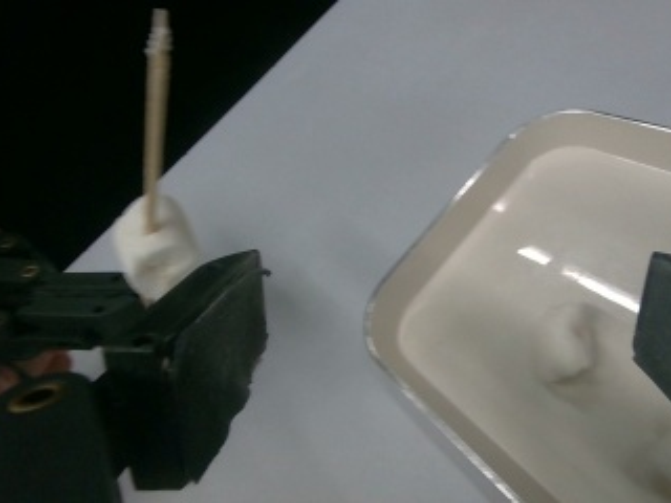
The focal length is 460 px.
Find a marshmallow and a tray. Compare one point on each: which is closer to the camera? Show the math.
Marshmallow: at (158, 256), depth ≈ 15.1 cm
Tray: at (504, 304), depth ≈ 19.8 cm
Depths: 15.1 < 19.8
Closer to the camera: marshmallow
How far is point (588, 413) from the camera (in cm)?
15.9
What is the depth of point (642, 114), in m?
0.22
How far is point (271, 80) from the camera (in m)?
0.45
